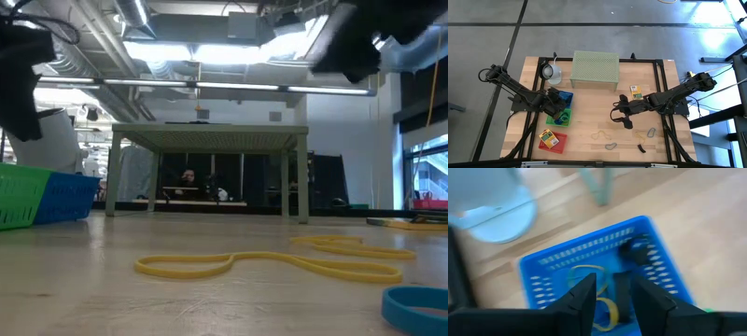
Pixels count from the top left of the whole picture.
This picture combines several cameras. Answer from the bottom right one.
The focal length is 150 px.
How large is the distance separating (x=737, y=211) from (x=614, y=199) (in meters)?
0.201

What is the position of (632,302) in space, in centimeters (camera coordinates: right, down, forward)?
(3.8, 5.8, 17.5)

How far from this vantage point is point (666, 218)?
24.0cm

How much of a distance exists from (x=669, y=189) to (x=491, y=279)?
1.028 feet

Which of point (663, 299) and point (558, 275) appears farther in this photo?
point (558, 275)

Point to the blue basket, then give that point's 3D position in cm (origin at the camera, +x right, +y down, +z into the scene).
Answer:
[588,261], at (-1.6, 1.2, 21.7)

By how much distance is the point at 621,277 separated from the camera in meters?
0.180

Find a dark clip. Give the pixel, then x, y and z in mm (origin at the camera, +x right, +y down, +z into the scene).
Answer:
(635,248), at (44, -6, 181)

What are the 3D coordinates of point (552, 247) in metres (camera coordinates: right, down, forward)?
(-0.051, -0.006, 0.165)

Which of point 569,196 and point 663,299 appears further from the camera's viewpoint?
point 569,196

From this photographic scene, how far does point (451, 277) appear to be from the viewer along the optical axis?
19.6cm

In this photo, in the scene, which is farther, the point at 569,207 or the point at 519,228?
the point at 569,207

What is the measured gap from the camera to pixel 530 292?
15.4 centimetres

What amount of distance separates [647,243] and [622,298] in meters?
0.070

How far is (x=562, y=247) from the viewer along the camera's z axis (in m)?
0.166

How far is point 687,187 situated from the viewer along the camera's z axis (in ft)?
0.843

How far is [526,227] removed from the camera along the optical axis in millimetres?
230

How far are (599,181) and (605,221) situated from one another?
0.251 ft

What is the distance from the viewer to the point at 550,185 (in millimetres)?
257
